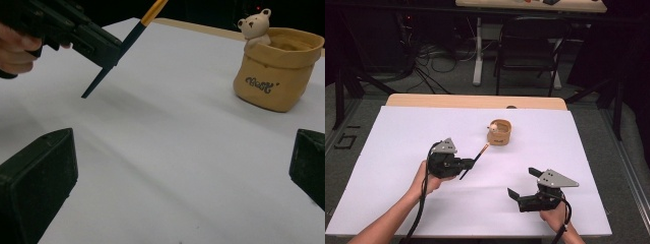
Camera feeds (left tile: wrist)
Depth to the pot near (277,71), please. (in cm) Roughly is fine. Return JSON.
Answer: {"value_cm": 23}
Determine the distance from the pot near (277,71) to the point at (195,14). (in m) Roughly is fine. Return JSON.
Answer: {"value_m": 1.57}
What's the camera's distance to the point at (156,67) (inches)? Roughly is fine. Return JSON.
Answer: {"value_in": 15}
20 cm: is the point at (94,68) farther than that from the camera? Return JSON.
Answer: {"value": true}
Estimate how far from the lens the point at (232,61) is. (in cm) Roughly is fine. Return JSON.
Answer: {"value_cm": 38}
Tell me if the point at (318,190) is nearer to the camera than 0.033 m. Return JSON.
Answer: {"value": false}
